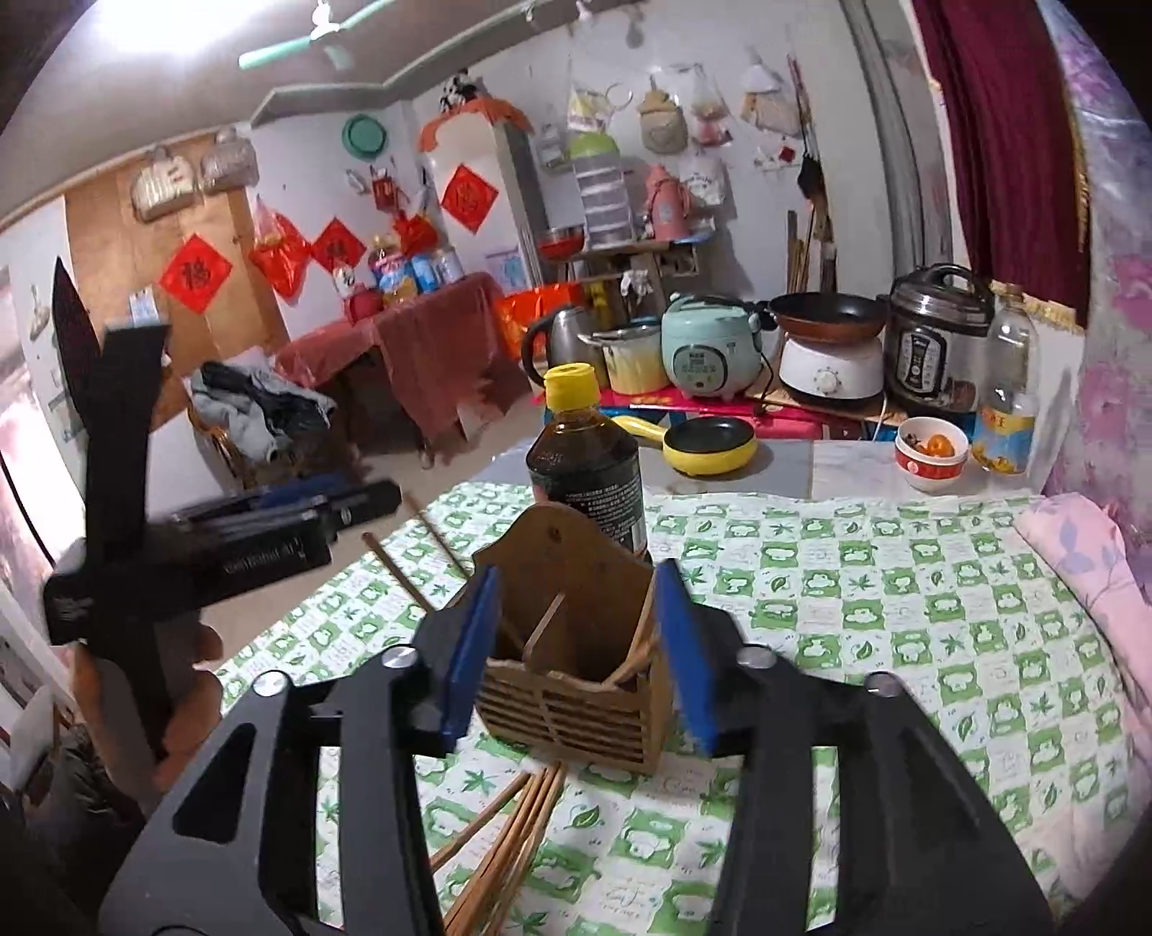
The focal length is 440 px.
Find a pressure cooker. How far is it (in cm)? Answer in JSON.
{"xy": [937, 326], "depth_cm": 56.4}
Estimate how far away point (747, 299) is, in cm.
217.5
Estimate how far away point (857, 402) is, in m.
0.713
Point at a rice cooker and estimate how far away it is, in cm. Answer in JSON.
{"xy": [718, 343], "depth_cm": 82.2}
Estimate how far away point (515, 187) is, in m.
2.102
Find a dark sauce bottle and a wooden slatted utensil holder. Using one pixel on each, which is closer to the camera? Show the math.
Dark sauce bottle: at (582, 463), depth: about 26.7 cm
Wooden slatted utensil holder: at (585, 690), depth: about 23.0 cm
Comparison: 23.0 < 26.7
Closer: wooden slatted utensil holder
